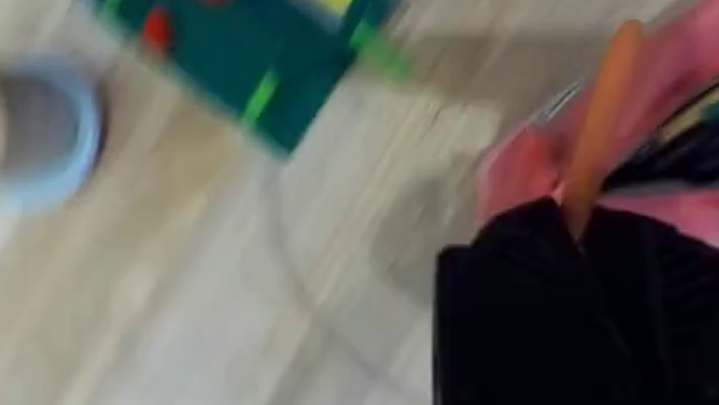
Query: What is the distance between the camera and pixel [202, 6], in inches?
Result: Around 14.2 in
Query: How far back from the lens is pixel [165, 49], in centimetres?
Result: Around 36.4 cm
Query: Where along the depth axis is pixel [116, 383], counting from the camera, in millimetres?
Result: Around 400 mm
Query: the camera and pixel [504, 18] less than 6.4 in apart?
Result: No
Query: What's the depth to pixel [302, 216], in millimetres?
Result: Around 366 mm
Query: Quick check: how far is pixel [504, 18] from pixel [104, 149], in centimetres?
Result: Around 24.1 cm
